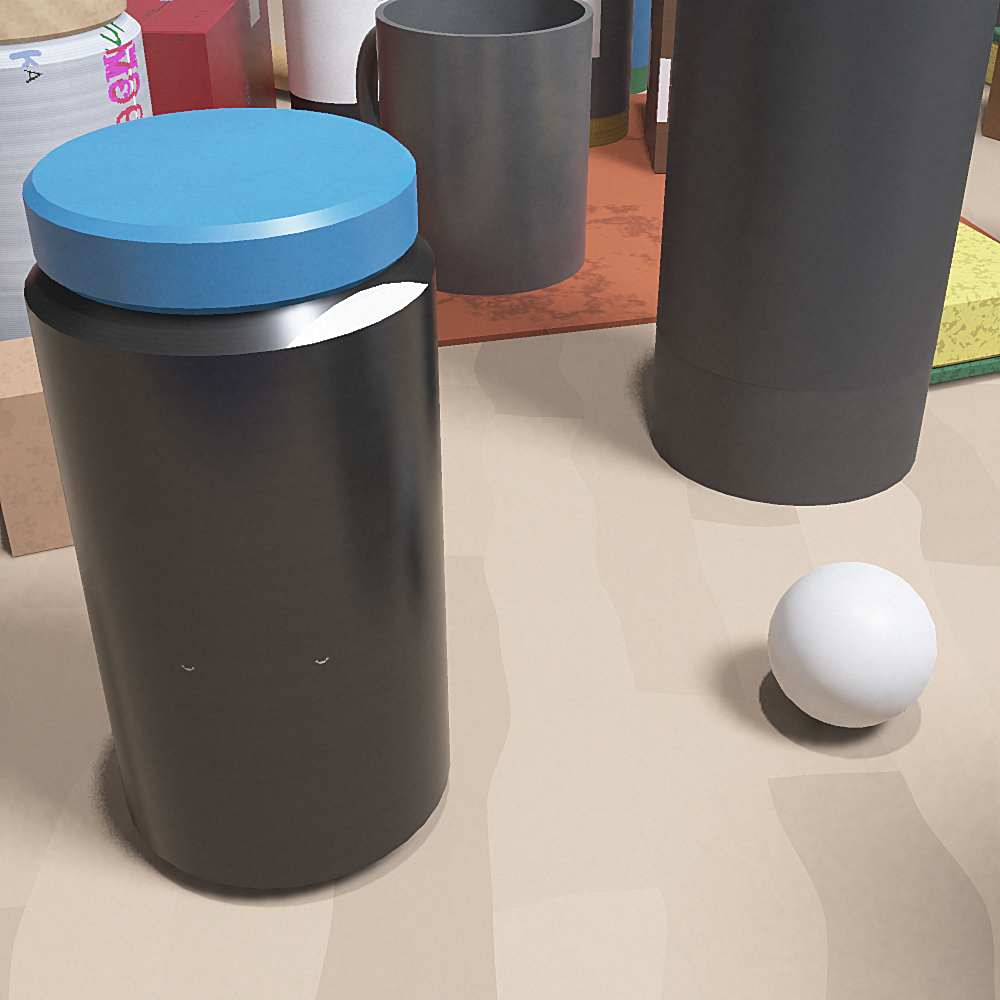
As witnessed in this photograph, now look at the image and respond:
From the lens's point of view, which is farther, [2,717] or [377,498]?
[2,717]

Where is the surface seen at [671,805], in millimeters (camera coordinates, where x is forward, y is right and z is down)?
(314, 39, 70)

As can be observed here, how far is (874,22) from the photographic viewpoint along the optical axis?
1.135 ft

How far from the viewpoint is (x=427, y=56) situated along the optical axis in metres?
0.508

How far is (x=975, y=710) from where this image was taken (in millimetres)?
342

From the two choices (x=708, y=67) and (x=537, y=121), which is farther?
(x=537, y=121)

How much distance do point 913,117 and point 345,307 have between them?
0.659 feet

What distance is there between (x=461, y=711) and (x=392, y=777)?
0.059m

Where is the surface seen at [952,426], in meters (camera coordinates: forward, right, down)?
(0.465, 0.154, -0.025)

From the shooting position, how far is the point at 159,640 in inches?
10.04

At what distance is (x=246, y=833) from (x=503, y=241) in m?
0.318

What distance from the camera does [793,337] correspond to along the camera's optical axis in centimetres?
39.4

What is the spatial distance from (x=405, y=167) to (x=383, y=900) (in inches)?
5.99

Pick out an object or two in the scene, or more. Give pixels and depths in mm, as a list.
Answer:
- mug [488,132]: 518 mm
- ball [852,644]: 313 mm

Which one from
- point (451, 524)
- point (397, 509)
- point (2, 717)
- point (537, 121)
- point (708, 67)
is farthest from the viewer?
point (537, 121)

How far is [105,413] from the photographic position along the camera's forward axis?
23.1 cm

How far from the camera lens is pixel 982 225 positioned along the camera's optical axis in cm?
62.5

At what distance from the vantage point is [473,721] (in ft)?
1.112
